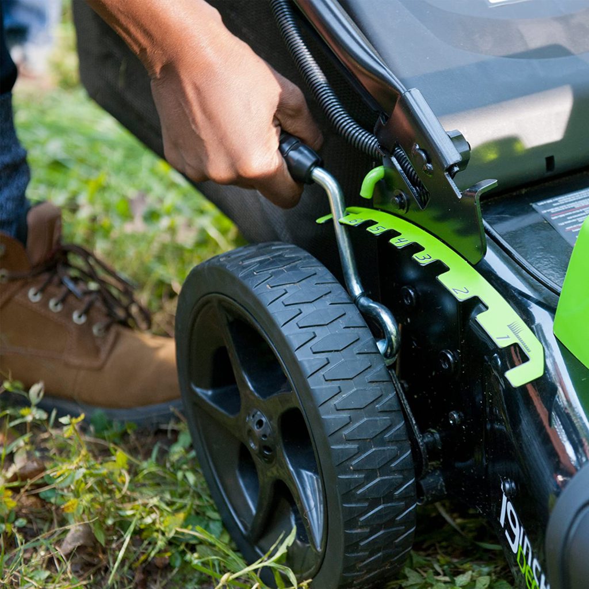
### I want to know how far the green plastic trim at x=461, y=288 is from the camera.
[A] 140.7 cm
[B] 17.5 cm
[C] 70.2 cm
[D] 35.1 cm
C

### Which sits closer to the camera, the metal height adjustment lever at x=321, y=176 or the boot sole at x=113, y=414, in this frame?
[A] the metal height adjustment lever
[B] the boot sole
A

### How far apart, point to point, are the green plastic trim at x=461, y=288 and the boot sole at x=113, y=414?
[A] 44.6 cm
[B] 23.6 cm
A

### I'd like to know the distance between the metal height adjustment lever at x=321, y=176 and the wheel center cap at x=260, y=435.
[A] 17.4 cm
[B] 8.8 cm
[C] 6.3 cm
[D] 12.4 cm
A

